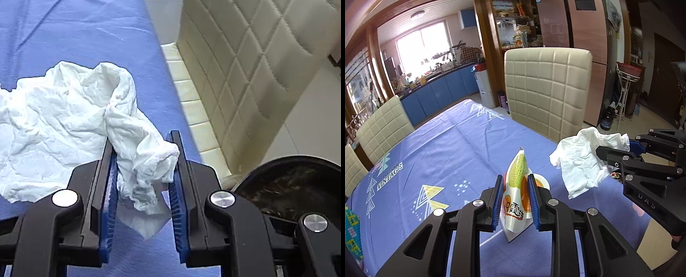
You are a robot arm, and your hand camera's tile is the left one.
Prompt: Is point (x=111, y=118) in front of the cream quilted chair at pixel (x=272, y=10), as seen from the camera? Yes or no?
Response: Yes.

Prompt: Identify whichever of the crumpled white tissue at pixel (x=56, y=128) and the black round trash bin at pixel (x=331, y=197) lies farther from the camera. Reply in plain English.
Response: For the crumpled white tissue at pixel (x=56, y=128) versus the black round trash bin at pixel (x=331, y=197), the deeper object is the black round trash bin.

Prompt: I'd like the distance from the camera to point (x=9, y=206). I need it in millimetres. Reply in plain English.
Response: Point (x=9, y=206) has a depth from the camera of 191 millimetres.

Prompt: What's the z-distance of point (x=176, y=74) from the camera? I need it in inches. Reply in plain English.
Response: Along the camera's viewing axis, point (x=176, y=74) is 27.5 inches out.

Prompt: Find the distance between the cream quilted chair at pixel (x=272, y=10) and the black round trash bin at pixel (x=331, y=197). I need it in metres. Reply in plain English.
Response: The vector from the cream quilted chair at pixel (x=272, y=10) to the black round trash bin at pixel (x=331, y=197) has a length of 0.258 metres.

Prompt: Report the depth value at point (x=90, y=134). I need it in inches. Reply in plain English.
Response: Point (x=90, y=134) appears at a camera distance of 4.9 inches.

